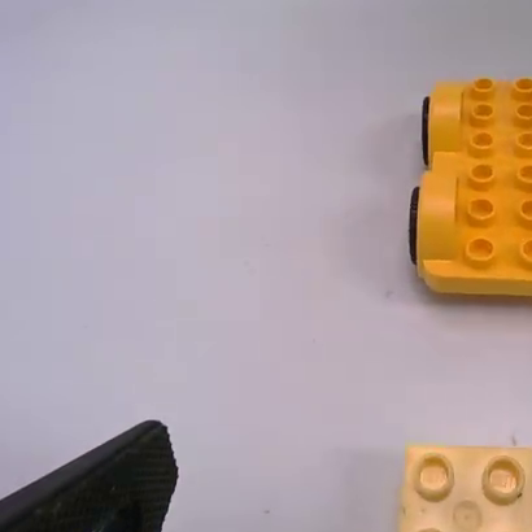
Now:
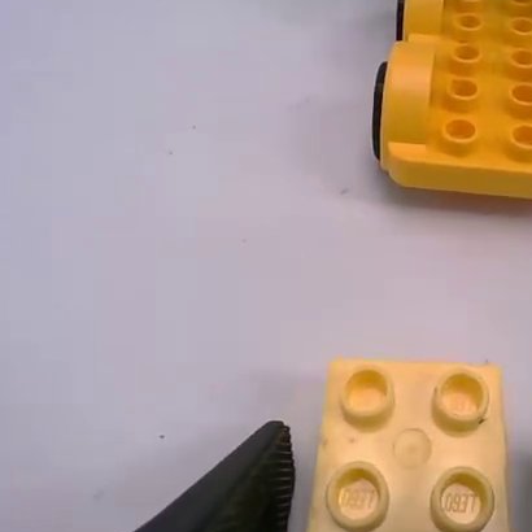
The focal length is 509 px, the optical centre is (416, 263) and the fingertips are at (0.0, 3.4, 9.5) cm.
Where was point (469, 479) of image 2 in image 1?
out of view
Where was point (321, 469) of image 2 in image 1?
out of view
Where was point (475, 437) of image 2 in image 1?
[514, 509]
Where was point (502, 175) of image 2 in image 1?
[518, 283]
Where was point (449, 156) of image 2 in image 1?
[474, 270]
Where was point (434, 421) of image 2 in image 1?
[483, 495]
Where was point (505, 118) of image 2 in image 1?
[517, 230]
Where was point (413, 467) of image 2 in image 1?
out of view
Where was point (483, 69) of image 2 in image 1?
[497, 185]
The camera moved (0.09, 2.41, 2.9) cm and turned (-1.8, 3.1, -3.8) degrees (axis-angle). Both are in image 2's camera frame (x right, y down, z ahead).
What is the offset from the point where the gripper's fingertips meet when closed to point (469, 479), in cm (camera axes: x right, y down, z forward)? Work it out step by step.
Match in image 1: out of view, so can't triangulate
Depth ~ 8.0 cm
Right of the camera = (x - centre x) * depth / focal length = (469 - 416) * 8.0 / 509 = 0.8 cm
Down from the camera = (y - centre y) * depth / focal length = (479 - 263) * 8.0 / 509 = 3.4 cm
From the fingertips = (right, down, depth) - fingertips = (0.8, 3.4, 8.0) - (0.0, 3.4, 9.5) = (0.8, 0.0, -1.5) cm
Between the fingers? yes
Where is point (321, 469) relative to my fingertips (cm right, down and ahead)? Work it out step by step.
Match in image 1: out of view, so can't triangulate
Depth ~ 8.2 cm
Right of the camera = (x - centre x) * depth / focal length = (321 - 416) * 8.2 / 509 = -1.5 cm
Down from the camera = (y - centre y) * depth / focal length = (469 - 263) * 8.2 / 509 = 3.3 cm
From the fingertips = (right, down, depth) - fingertips = (-1.5, 3.3, 8.2) - (0.0, 3.4, 9.5) = (-1.5, -0.1, -1.3) cm
Between the fingers? yes
